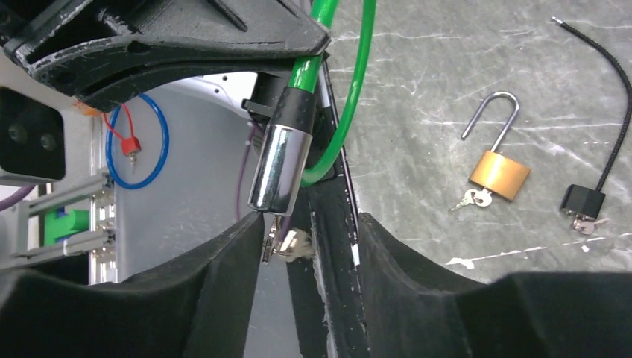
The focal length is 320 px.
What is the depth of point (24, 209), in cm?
74.6
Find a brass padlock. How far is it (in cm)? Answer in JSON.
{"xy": [498, 174], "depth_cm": 39.9}
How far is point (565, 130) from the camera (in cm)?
39.3
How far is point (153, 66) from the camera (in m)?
0.154
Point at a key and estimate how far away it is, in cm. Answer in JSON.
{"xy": [468, 198], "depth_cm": 42.2}
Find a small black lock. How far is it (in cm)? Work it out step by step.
Position in the image: (582, 201)
Edge pixels: (578, 214), (587, 188)
Span in pixels = √((587 - 578)² + (214 - 188)²) = 28 px
Actual span ≈ 3.2 cm
Distance from the camera = focal length × actual span / span in pixels = 320 × 3.2 / 28 = 36.6 cm
